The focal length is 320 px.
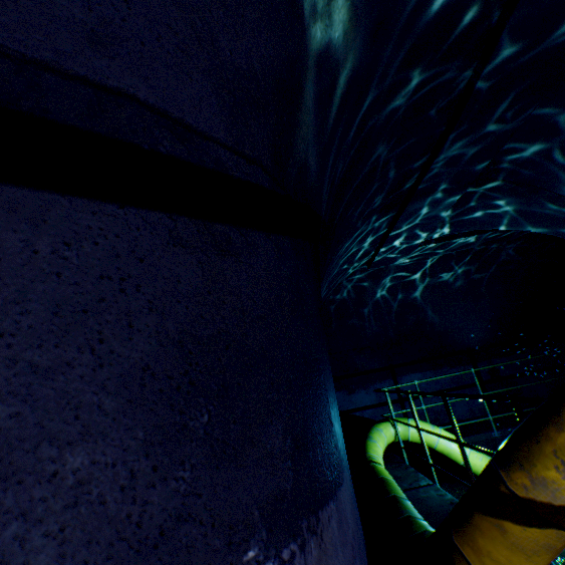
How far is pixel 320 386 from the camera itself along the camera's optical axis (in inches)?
39.6

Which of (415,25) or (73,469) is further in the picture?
(415,25)

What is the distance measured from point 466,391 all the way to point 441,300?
2345 millimetres

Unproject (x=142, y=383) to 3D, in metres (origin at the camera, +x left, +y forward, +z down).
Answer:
(0.23, 0.53, 0.17)

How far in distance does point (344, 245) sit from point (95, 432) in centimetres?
445

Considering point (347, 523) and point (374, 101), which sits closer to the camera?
point (347, 523)

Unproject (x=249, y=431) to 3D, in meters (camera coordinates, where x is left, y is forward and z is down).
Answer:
(0.07, 0.66, 0.31)

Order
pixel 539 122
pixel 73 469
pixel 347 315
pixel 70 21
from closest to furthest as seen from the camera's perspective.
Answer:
pixel 73 469 → pixel 70 21 → pixel 539 122 → pixel 347 315

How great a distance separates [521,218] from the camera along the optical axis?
504cm

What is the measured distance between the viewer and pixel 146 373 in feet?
1.76

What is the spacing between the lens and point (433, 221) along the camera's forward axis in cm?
539

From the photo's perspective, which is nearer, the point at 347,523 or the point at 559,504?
the point at 347,523

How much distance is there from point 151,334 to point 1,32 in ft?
1.79

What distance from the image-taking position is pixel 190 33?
75cm

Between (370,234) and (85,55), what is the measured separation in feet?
17.0

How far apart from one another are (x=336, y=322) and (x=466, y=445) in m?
5.04

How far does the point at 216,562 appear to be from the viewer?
53 centimetres

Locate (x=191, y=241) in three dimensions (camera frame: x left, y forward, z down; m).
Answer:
(0.19, 0.68, -0.09)

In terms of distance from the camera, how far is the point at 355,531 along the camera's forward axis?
1.02 metres

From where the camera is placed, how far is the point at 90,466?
1.49 feet

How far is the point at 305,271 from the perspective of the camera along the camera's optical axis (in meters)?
1.11

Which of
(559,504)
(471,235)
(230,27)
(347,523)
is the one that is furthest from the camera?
(471,235)

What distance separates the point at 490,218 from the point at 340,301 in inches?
145
